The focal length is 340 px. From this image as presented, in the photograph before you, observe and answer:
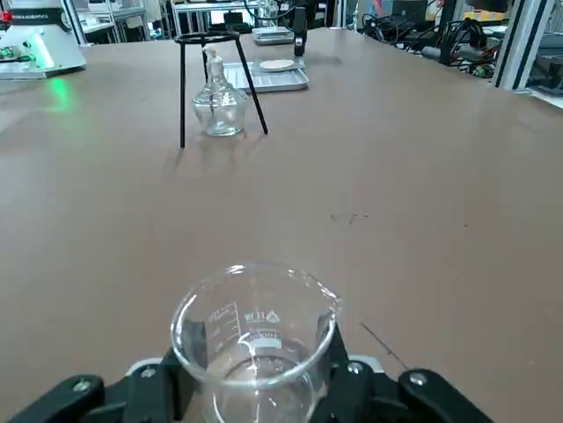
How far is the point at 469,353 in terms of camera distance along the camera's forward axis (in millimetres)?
186

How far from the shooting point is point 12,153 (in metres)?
0.454

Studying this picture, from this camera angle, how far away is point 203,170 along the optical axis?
0.389 meters

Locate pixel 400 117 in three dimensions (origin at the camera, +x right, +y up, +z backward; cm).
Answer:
(18.0, 14.5, -51.7)

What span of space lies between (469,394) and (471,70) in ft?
2.601

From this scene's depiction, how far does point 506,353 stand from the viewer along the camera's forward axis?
185 millimetres

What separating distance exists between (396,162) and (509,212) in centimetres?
12.8

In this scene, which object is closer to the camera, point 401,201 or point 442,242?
point 442,242

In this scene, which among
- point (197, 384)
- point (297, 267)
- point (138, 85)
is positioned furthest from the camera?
point (138, 85)

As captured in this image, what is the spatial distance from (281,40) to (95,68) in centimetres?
62.5

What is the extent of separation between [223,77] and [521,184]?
373 millimetres

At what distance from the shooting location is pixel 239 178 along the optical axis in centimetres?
36.9

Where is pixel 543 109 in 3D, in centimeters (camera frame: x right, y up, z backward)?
(40.2, 15.9, -52.1)

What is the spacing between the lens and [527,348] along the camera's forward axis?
0.187m

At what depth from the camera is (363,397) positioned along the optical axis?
0.285ft

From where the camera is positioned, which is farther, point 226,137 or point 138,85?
point 138,85

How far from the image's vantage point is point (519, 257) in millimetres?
248
